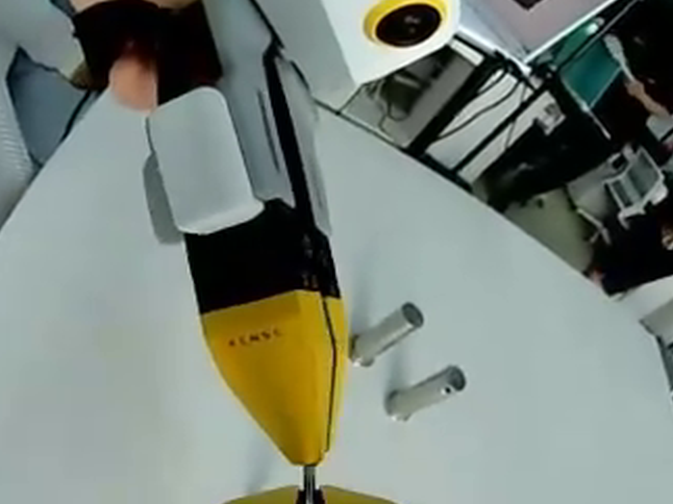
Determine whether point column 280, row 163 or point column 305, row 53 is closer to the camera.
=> point column 280, row 163
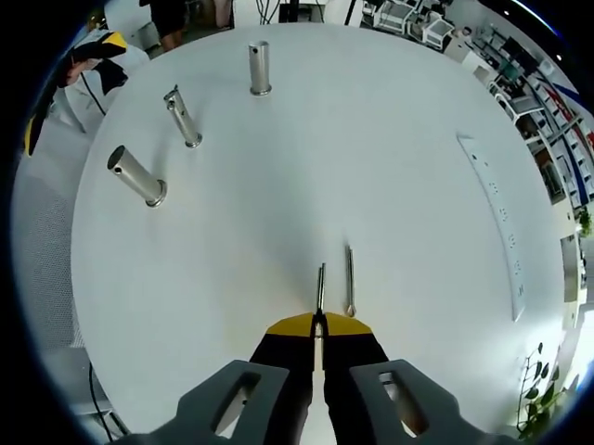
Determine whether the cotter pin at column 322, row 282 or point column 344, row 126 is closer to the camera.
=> the cotter pin at column 322, row 282
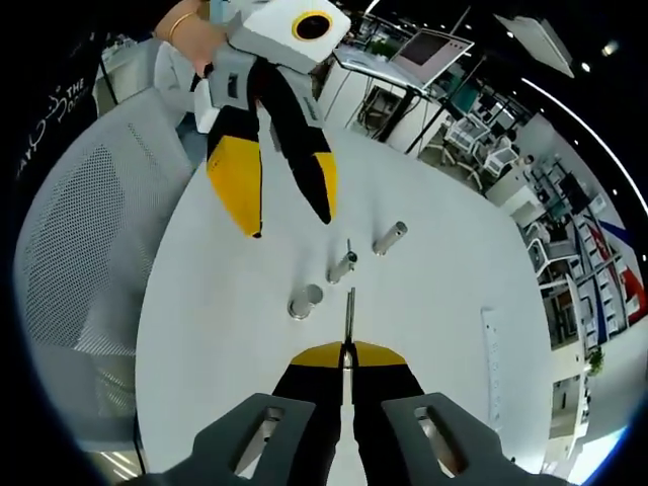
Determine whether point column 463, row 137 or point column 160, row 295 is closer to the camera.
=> point column 160, row 295
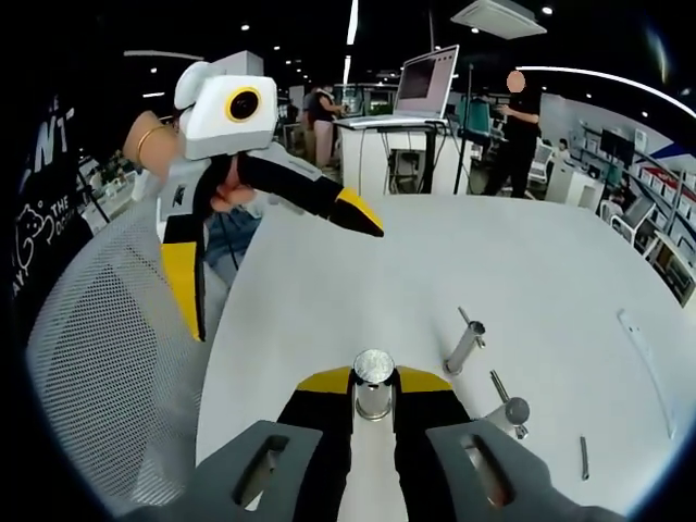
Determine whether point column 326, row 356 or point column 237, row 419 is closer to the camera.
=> point column 237, row 419
